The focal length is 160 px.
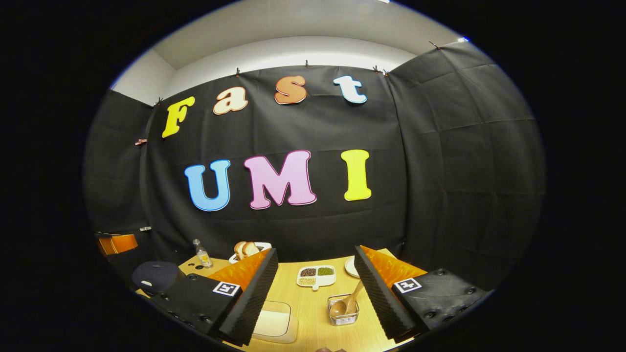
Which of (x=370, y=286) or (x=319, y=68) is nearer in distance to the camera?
(x=370, y=286)

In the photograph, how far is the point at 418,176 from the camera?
84.6cm

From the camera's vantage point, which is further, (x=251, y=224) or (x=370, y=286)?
(x=251, y=224)

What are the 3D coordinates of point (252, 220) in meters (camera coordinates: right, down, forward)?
(-0.332, 0.247, 0.765)

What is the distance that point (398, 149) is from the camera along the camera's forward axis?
946 millimetres

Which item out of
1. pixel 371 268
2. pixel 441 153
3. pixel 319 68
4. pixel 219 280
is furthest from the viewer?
pixel 319 68

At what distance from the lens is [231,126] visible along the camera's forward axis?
0.76 metres

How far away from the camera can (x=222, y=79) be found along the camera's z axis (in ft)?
2.45

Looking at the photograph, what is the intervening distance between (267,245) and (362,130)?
902 mm

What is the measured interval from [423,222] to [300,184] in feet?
2.67

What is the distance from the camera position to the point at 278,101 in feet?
2.69

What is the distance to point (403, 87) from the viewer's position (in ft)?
3.05

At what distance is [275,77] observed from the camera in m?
0.81

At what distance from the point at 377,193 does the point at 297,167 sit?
1.667 ft

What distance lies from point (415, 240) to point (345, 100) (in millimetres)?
1153

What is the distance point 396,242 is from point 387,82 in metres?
1.50

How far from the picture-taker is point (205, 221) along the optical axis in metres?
0.71

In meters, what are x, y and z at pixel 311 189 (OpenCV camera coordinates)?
(-0.012, 0.059, 0.827)

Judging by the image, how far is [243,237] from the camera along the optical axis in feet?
2.47

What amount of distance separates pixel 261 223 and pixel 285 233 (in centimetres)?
14.6

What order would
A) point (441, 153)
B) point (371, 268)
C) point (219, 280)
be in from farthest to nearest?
point (441, 153)
point (371, 268)
point (219, 280)

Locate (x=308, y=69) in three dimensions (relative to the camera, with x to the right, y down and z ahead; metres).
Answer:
(-0.042, -0.909, 0.859)

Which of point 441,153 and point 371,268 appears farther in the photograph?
point 441,153
